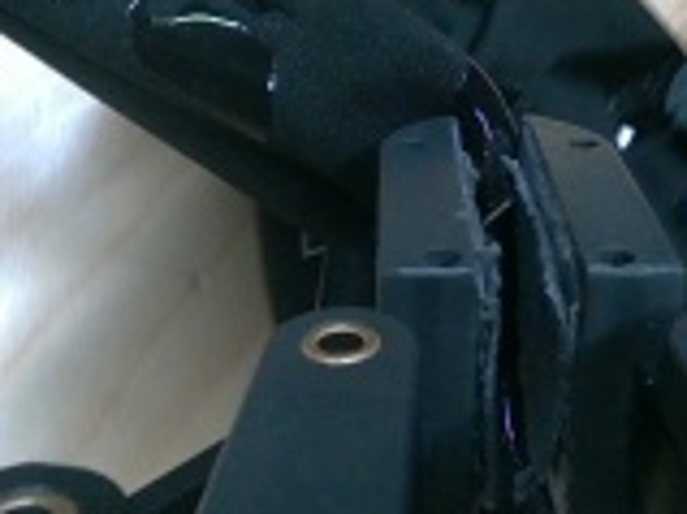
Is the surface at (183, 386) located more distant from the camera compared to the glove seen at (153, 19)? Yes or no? yes
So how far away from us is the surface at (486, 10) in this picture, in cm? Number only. 20.3
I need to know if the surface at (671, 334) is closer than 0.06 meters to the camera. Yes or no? no
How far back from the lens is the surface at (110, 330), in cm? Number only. 16.5
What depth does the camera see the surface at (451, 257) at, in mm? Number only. 84
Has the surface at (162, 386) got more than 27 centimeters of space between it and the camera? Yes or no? no
